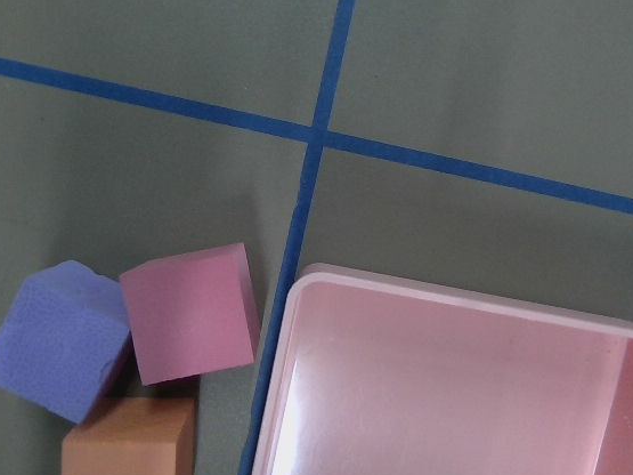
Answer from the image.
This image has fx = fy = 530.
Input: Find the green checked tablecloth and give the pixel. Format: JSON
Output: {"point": null}
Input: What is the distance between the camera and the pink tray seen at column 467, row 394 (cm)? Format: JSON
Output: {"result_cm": 34.8}
